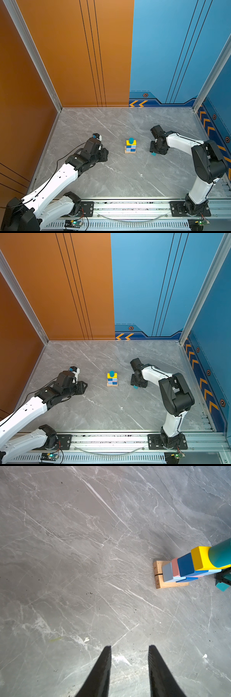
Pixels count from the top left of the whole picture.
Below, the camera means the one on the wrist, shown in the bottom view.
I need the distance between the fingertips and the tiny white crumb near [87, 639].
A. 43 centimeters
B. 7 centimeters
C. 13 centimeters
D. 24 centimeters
C
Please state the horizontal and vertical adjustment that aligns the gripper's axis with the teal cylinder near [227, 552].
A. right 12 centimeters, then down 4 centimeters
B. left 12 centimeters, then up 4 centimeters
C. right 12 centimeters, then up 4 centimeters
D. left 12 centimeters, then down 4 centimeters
C
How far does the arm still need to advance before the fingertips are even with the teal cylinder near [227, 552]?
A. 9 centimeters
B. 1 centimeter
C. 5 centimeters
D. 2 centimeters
A
